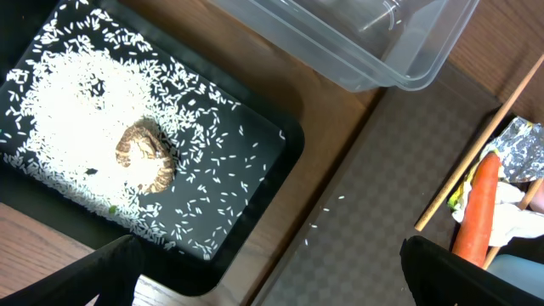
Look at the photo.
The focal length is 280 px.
Input: Which is closer to the camera if you compare the point at (412,67) and the point at (240,115)? Answer in JSON.
Output: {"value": "point at (412,67)"}
Input: How far is the point at (391,193) located from the point at (240,115)? Use centimetres. Answer in JSON.
Output: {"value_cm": 18.7}
Input: Estimate how far from the lens the point at (521,183) is. Use centimetres. Answer in JSON.
Output: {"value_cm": 32.7}
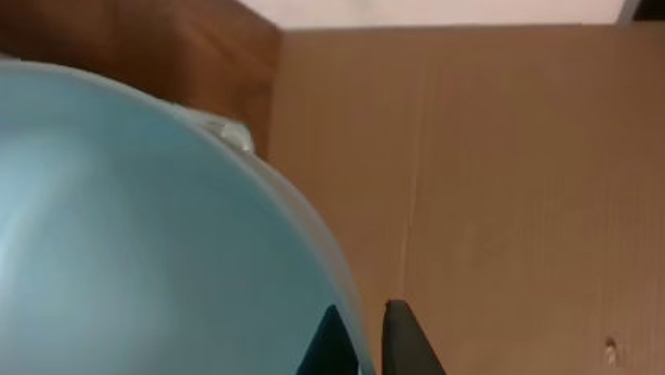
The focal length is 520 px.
Input: Which is closer to the camera if you compare the point at (377,209) and the point at (195,329)? Answer in JSON.
Output: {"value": "point at (195,329)"}
Input: How far is the point at (603,63) located from the point at (332,201)? Use centimetres. Answer in JSON.
Output: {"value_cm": 30.3}
Input: Estimate how far from the lens the point at (603,63) is. Use centimetres. Answer in JSON.
Output: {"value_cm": 45.8}
